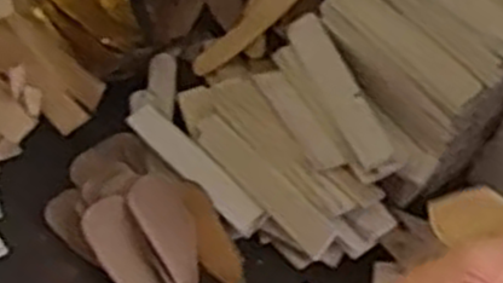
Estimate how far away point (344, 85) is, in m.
0.549
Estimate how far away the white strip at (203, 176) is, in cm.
56.1
